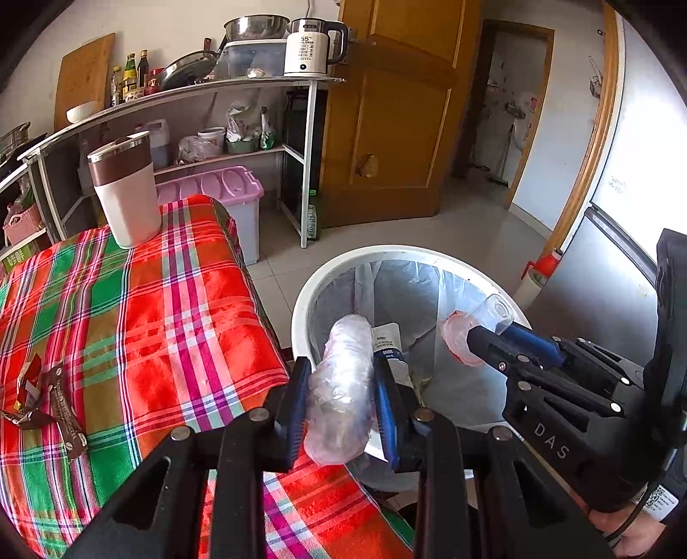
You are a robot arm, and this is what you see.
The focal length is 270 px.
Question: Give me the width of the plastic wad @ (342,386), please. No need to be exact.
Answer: approximately 25 mm

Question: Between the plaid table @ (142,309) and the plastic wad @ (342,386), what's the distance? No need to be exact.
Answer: approximately 207 mm

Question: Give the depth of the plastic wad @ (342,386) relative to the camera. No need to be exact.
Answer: approximately 97 mm

